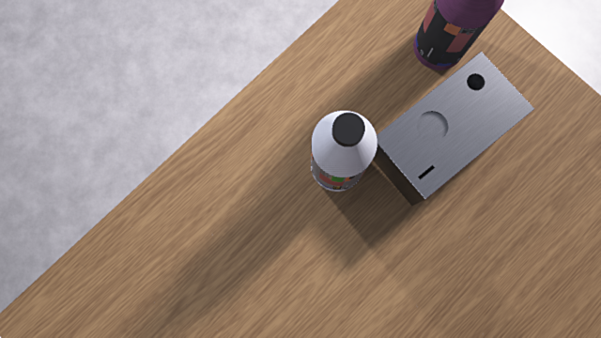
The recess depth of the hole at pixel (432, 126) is 3 millimeters.
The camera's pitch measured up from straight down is 10°.
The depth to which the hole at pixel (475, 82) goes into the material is 31 millimeters.
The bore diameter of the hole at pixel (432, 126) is 36 millimeters.
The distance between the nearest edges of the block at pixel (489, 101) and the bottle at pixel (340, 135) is 8 millimeters.
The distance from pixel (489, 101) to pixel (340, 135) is 224 millimeters.
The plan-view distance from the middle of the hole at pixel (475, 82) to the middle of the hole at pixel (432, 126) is 74 millimeters.
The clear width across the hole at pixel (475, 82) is 21 millimeters.
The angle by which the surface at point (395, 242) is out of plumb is 90°.
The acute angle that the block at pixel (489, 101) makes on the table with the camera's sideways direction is 39°.
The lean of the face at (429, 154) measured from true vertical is 90°.
